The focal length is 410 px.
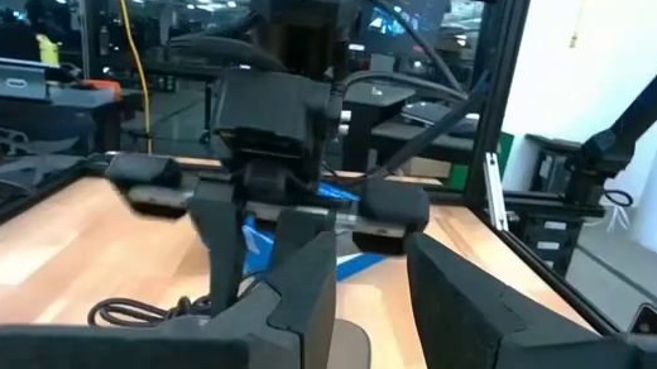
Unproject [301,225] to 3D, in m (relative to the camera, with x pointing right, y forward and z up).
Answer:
(-0.016, 0.235, -0.023)

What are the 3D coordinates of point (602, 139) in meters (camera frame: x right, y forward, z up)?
(0.526, 0.770, 0.086)

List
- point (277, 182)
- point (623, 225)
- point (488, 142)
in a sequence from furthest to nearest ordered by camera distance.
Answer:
1. point (623, 225)
2. point (488, 142)
3. point (277, 182)

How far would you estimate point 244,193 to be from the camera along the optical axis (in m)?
0.249

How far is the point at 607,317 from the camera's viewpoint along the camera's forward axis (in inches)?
18.17

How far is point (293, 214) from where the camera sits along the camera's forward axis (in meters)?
0.237

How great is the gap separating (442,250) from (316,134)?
142 millimetres

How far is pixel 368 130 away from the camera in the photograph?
1.209 meters

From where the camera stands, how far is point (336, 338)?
28.1 centimetres

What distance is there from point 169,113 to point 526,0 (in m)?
3.481

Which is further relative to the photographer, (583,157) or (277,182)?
(583,157)

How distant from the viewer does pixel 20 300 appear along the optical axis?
395 millimetres

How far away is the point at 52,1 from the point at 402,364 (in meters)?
4.028

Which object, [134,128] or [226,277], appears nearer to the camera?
[226,277]

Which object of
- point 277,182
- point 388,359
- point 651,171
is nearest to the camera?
point 277,182

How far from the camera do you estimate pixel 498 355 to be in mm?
58

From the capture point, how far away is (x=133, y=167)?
0.245 metres

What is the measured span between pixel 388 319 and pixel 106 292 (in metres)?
0.292

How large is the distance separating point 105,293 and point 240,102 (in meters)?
0.316

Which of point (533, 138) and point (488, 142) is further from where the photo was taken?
point (533, 138)

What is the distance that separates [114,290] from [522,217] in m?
0.712

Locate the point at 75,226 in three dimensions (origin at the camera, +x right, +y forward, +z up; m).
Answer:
(-0.339, 0.549, -0.056)

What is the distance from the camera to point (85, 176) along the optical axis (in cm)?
73.8
